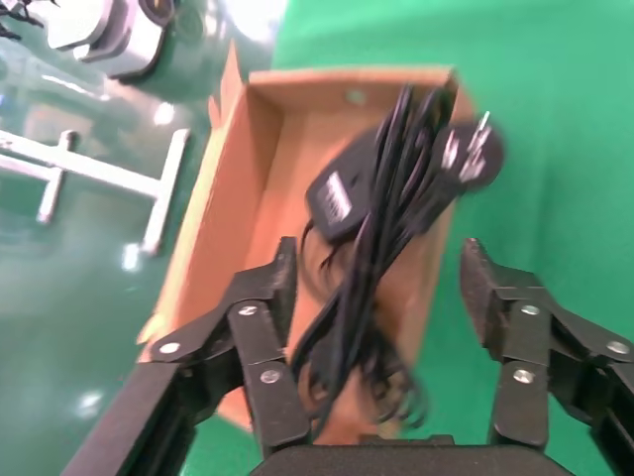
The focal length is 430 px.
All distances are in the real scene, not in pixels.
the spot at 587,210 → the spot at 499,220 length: 0.054 m.
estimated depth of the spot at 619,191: 0.251 m.
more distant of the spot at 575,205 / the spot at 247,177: The spot at 247,177.
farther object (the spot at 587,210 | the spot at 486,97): The spot at 486,97.
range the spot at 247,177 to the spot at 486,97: 0.200 m.
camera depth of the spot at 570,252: 0.256 m.
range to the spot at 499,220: 0.283 m.
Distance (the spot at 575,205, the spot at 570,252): 0.031 m.
